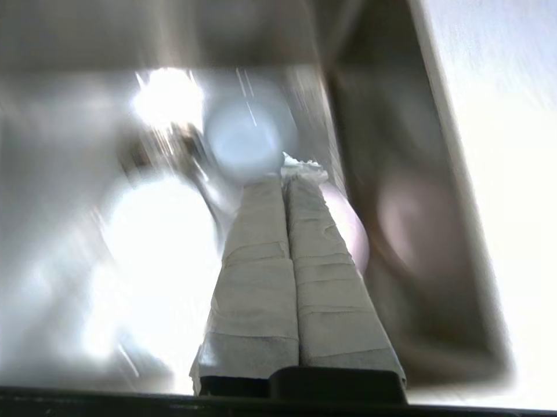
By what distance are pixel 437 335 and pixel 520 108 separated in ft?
0.673

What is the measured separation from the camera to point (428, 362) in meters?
0.334

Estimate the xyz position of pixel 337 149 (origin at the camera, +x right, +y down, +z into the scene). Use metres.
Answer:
(0.082, -0.084, 0.535)

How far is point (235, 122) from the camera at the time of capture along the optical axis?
1.735 ft

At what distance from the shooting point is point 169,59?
0.484 meters

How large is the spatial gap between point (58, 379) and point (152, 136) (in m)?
0.324

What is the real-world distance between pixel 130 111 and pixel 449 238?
1.404 feet

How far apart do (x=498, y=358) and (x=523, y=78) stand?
0.748 ft

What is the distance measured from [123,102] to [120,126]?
1.46 inches

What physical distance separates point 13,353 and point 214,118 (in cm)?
39.0

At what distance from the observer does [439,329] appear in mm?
342

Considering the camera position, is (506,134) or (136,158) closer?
(506,134)

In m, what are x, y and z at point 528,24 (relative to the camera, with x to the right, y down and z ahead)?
(0.220, -0.164, 0.347)

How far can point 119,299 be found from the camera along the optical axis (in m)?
0.444

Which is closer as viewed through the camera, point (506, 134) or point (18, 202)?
point (506, 134)

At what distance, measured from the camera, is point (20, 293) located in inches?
16.75

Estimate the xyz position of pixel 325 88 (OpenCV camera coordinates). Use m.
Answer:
(0.067, -0.177, 0.557)

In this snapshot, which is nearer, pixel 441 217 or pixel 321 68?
pixel 441 217

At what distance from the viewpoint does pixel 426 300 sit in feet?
1.185

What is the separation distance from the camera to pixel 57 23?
15.08 inches

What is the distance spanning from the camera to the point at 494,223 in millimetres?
289
